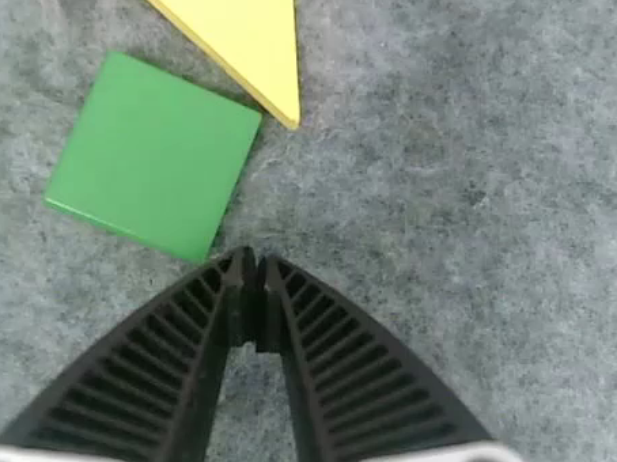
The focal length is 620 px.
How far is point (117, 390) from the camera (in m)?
0.088
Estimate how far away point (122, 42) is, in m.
0.139
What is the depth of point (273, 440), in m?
0.133
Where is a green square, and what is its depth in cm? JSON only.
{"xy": [152, 155], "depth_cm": 12.7}
